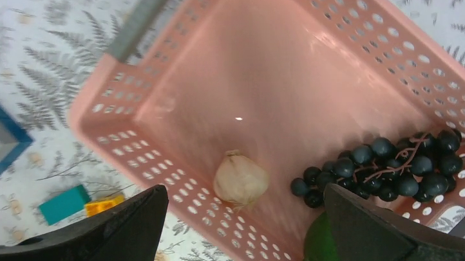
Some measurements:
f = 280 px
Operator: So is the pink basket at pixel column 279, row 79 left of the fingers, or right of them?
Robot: right
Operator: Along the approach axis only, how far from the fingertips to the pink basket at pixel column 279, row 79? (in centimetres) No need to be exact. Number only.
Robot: 15
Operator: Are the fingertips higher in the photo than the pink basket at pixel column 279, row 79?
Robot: no
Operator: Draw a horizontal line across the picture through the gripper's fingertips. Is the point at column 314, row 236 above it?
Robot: no
